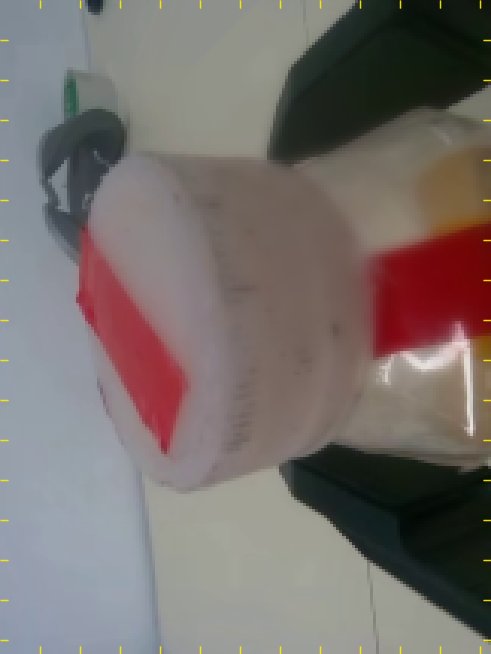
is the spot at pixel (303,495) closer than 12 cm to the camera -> Yes.
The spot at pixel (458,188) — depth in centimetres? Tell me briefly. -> About 7.1 cm from the camera.
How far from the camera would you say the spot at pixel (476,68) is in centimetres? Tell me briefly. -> 6.8 cm, roughly.
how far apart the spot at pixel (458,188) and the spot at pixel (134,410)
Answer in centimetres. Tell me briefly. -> 6.9 cm or so.
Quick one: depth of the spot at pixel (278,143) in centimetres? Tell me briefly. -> Somewhere near 8.5 cm.
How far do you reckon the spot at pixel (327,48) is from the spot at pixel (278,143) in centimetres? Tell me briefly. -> Estimated: 2.1 cm.
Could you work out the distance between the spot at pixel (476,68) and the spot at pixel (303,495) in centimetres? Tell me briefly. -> They're about 8.0 cm apart.
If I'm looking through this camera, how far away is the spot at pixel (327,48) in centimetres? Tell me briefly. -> The camera is 6.6 cm from the spot at pixel (327,48).
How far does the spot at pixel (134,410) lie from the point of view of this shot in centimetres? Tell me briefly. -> 6.9 cm.
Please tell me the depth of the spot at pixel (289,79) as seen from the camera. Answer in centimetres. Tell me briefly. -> Close to 7.5 cm.
